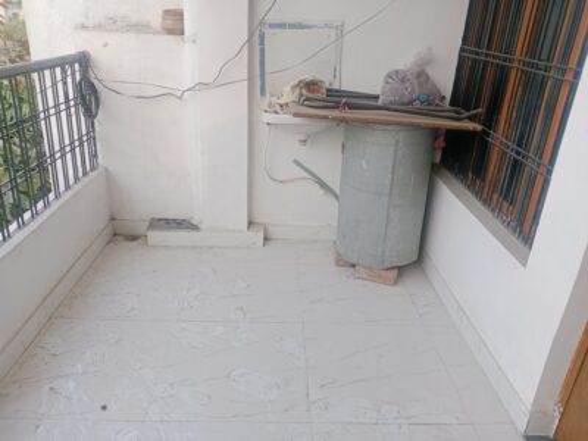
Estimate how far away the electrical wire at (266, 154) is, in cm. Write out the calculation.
Endpoints: (267, 124), (315, 184)
Real size ≈ 46.8 cm
Size in pixels = √((315 − 267)² + (184 − 124)²) = 77 px
Focal length ≈ 440 px
Distance = focal length × real size ÷ size in pixels = 440 × 46.8 ÷ 77 = 267.4 cm
